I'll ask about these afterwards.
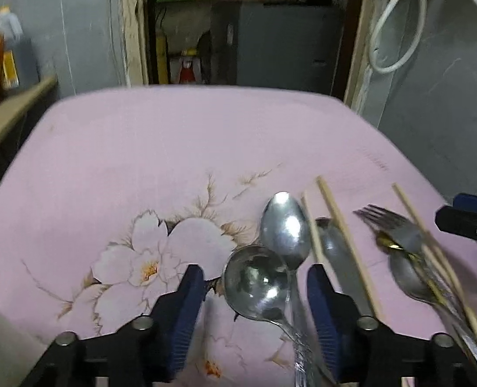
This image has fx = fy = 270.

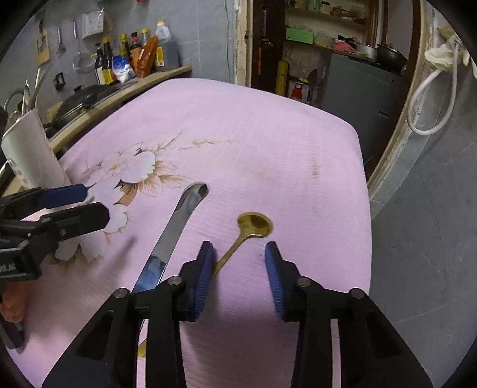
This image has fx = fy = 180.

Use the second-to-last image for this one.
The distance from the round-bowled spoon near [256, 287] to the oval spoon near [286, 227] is 5.1 centimeters.
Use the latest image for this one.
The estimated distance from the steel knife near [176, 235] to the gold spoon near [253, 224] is 6.2 centimeters.
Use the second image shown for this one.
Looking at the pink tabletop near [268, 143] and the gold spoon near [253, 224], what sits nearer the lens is the gold spoon.
